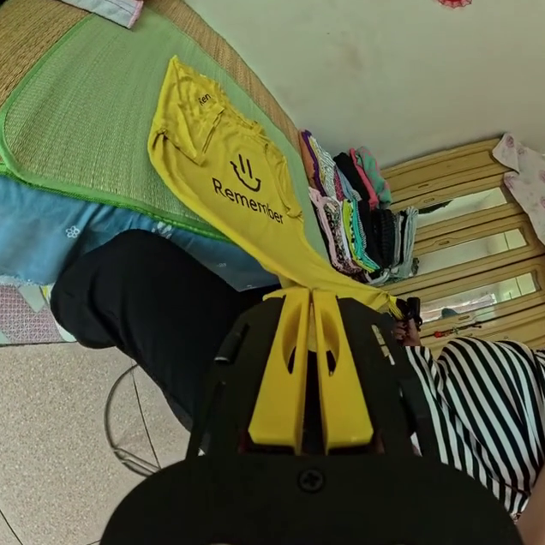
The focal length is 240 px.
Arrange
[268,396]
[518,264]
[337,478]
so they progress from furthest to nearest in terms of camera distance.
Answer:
[518,264] > [268,396] > [337,478]

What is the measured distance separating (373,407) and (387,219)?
1500mm

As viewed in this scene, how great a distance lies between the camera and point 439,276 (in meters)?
1.403

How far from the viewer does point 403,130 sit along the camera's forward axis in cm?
131.4

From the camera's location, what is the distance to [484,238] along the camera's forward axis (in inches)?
50.57

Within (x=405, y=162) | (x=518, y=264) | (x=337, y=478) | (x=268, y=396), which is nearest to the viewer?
(x=337, y=478)

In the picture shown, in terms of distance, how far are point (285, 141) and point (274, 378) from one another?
1.131 m

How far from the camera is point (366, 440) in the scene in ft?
0.174

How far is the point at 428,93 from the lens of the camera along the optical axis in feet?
3.295

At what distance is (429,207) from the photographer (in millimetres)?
1470

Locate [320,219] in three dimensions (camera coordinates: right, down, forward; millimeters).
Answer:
(211, -242, 1082)

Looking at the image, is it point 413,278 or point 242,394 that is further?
point 413,278

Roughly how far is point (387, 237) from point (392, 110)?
0.794 m

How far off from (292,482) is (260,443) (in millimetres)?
18

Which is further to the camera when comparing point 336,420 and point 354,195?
point 354,195

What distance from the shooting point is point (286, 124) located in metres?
1.117

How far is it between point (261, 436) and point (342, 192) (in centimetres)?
152.5

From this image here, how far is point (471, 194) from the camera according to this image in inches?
52.44

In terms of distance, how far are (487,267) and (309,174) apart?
1.340 metres

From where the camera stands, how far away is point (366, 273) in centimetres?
124.7

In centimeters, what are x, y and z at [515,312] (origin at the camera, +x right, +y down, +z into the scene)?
(159.8, 22.2, 106.4)

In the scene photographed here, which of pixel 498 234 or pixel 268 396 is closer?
pixel 268 396

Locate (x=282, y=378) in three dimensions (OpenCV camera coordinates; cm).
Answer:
(0.3, 3.5, 7.5)
